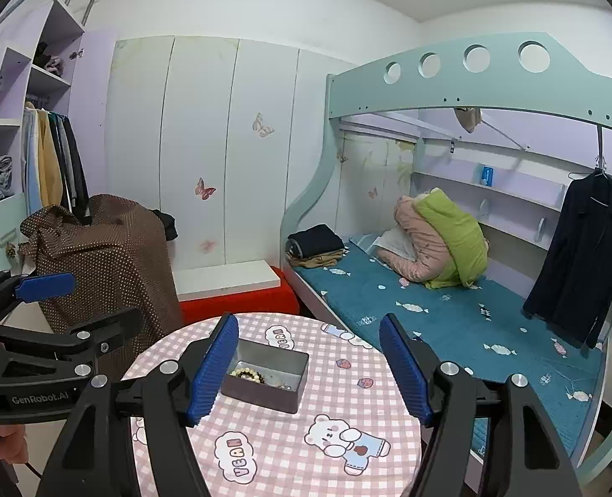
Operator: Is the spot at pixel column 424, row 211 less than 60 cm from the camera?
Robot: no
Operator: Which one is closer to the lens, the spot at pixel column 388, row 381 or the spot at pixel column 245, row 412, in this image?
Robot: spot at pixel column 245, row 412
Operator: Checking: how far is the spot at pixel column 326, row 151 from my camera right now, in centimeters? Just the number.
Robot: 163.9
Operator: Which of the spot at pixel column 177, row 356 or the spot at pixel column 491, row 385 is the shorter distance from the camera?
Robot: spot at pixel column 491, row 385
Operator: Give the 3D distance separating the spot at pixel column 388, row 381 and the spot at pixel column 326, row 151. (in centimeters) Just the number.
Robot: 150.0
